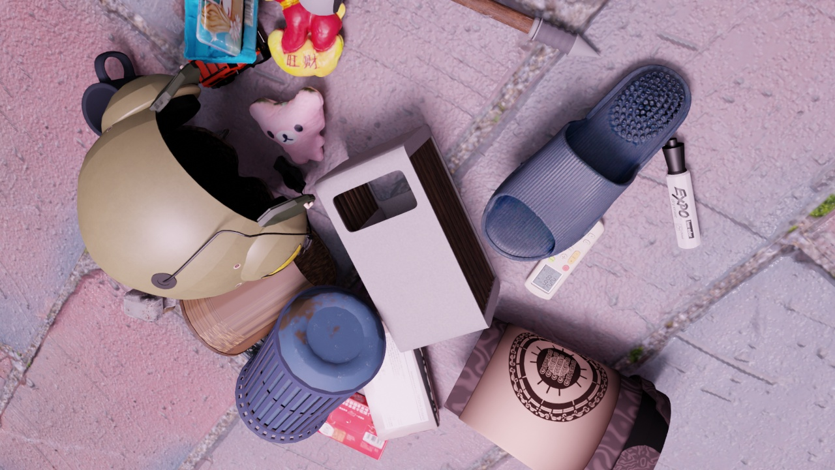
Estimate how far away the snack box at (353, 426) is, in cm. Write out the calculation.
Edge pixels: (328, 415), (386, 443)
Actual size ≈ 9.7 cm
Size in pixels = √((386 - 328)² + (443 - 415)²) = 64 px
Focal length ≈ 600 px
Distance from the camera = focal length · actual size / size in pixels = 600 · 9.7 / 64 = 90.9 cm
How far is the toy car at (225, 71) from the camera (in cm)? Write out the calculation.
Edge pixels: (199, 81), (269, 46)
Actual size ≈ 9.5 cm
Size in pixels = √((269 - 199)² + (81 - 46)²) = 78 px
Distance from the camera = focal length · actual size / size in pixels = 600 · 9.5 / 78 = 73.1 cm
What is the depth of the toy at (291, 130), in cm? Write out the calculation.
Edge pixels: (303, 87), (303, 164)
Actual size ≈ 9.4 cm
Size in pixels = 164 - 87 = 77 px
Distance from the camera = focal length · actual size / size in pixels = 600 · 9.4 / 77 = 73.2 cm
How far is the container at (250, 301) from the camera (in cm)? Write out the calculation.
Edge pixels: (195, 334), (334, 261)
Actual size ≈ 20.9 cm
Size in pixels = √((334 - 195)² + (334 - 261)²) = 157 px
Distance from the camera = focal length · actual size / size in pixels = 600 · 20.9 / 157 = 79.9 cm
